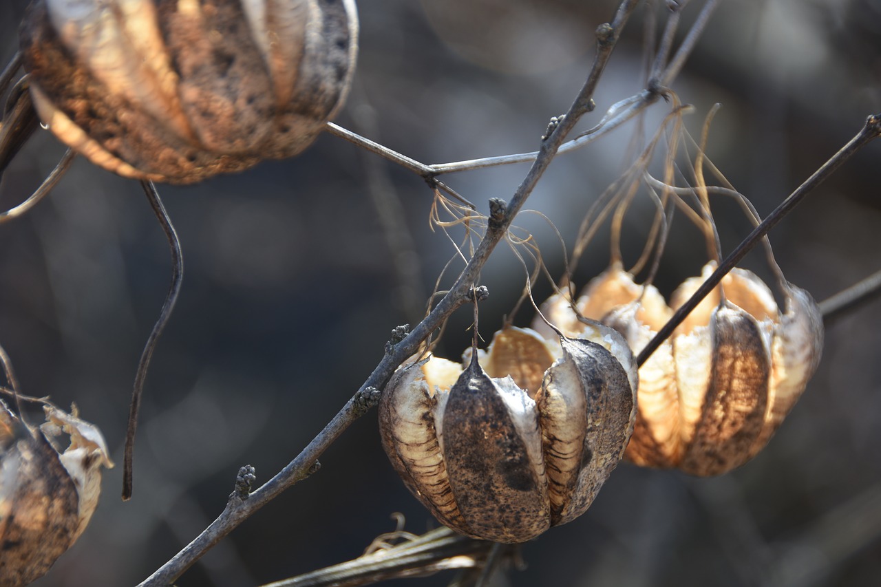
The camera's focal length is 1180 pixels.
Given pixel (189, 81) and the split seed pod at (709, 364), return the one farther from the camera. The split seed pod at (709, 364).
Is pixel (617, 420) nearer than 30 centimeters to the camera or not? Yep.
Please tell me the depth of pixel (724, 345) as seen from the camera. Roughly 13 centimeters.
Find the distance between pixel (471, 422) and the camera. Roughly 11 centimeters.
